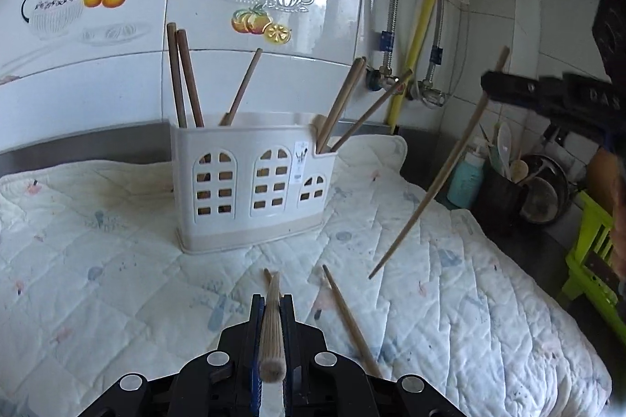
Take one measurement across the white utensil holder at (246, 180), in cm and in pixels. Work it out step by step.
Actual span: about 15.6 cm
Edge pixels: (247, 113), (263, 242)
Span in the image = sqrt((263 - 247)^2 + (242 - 113)^2) = 130 px
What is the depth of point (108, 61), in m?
0.30
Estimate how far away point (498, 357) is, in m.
0.21
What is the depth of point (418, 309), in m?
0.27
